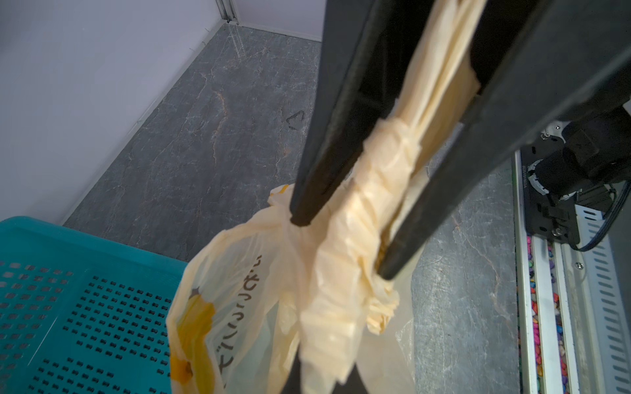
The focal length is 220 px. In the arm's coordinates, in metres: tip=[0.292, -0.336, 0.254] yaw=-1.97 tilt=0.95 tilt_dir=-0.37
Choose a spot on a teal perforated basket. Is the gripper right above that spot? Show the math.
Teal perforated basket: pixel (88, 290)
Going straight down, the gripper lands at: (325, 319)
Gap right in the image ≈ -0.346 m
Gap up in the image ≈ 0.038 m
Image right, in the arm's axes = (cos(yaw), sin(yaw)) = (cos(-1.97), sin(-1.97)) = (-0.389, -0.921)
Image up, in the arm's axes = (-sin(yaw), cos(yaw)) = (0.921, -0.389)
Move = gap right × image right + gap up × image up = -0.346 × (-0.389, -0.921) + 0.038 × (0.921, -0.389) = (0.170, 0.304) m
Target = tip + move = (0.292, -0.336) + (0.170, 0.304) = (0.462, -0.032) m
Distance to move = √(0.170² + 0.304²) = 0.348 m
Lined up (within 0.02 m)? 0.348 ≥ 0.02, so no
